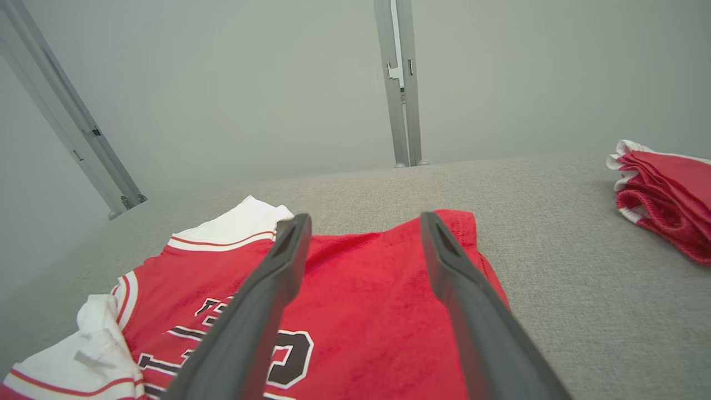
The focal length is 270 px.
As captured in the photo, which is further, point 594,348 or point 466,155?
point 466,155

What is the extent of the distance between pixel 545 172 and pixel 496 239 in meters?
0.177

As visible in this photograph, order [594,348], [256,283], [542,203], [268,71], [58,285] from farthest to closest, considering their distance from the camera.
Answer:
[268,71] → [58,285] → [542,203] → [594,348] → [256,283]

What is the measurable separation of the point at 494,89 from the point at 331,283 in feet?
2.040

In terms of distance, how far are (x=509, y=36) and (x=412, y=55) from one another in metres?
0.208

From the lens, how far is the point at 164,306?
0.906 ft

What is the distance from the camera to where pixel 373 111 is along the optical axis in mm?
729

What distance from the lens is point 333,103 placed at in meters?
0.733

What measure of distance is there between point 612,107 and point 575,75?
121 millimetres

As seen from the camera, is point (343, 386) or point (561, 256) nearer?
point (343, 386)

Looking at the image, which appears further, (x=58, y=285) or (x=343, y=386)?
(x=58, y=285)

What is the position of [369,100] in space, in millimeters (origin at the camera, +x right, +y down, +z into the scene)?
(39, -254, 715)

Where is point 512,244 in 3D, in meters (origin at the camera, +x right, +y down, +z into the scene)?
(0.157, 0.045, 0.269)

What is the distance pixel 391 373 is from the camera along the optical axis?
187mm

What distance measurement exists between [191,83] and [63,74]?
1.470 feet

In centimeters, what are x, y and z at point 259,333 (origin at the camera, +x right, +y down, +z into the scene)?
(-2.1, 3.1, 6.2)

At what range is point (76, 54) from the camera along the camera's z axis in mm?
760

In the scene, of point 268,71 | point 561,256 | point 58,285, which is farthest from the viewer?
point 268,71

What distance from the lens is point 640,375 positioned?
0.532 feet

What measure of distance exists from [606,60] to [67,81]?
4.811 ft

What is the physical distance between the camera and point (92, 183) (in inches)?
34.05

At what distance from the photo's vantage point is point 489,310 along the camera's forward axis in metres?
0.068

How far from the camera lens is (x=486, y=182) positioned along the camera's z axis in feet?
1.234
